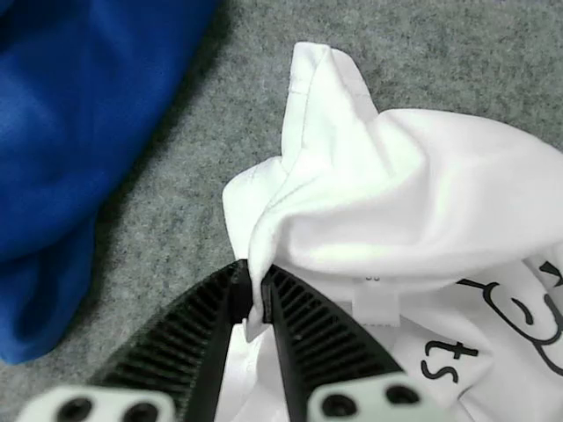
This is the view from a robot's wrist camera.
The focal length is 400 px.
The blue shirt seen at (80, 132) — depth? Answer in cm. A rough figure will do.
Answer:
14 centimetres from the camera.
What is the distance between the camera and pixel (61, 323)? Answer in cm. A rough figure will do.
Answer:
Around 15 centimetres.
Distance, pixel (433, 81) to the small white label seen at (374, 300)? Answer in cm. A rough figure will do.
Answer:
Close to 10 centimetres.
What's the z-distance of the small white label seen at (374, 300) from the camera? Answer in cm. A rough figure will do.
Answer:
Depth: 14 centimetres.
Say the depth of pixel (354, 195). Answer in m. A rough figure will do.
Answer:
The depth is 0.13 metres.
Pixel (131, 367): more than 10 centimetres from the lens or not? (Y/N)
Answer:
N
